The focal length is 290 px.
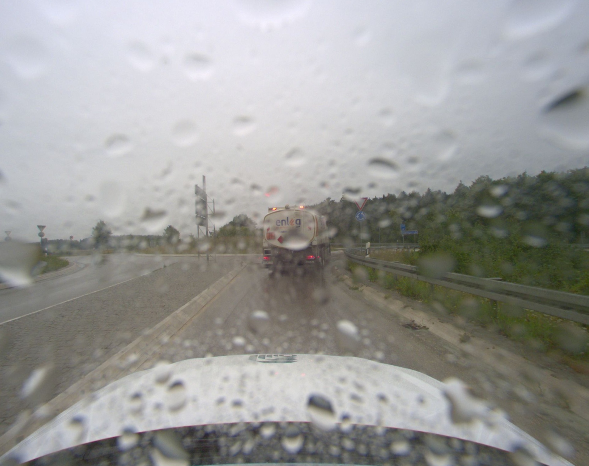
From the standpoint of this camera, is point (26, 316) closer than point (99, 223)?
Yes

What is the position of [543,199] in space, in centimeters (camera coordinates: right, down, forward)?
(3914, -516, 5091)

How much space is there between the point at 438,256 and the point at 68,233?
2053 inches

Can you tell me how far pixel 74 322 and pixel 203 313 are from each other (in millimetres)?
2341

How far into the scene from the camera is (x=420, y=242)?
15.6m

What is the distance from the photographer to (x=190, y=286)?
8750mm

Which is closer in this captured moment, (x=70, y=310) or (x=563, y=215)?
(x=70, y=310)

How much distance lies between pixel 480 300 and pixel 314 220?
786 centimetres

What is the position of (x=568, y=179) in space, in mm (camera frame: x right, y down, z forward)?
(41950, -8144, 50090)

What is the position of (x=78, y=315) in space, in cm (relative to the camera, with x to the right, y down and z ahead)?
(-418, 156, 526)

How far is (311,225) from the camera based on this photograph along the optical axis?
42.0 feet

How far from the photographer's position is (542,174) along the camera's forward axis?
53026mm

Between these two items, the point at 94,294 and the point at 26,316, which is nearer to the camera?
the point at 26,316

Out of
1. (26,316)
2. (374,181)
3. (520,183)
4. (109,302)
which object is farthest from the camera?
(520,183)

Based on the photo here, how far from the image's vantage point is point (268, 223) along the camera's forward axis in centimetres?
1316

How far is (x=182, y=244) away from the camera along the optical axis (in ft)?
110

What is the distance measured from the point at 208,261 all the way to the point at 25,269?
812cm

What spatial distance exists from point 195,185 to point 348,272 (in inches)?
361

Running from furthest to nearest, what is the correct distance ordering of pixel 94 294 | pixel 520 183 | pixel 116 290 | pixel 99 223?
1. pixel 520 183
2. pixel 99 223
3. pixel 116 290
4. pixel 94 294

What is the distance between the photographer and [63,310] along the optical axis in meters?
5.69

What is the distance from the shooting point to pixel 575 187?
49304 millimetres

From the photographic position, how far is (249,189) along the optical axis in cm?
1282

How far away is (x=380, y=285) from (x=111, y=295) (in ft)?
24.7
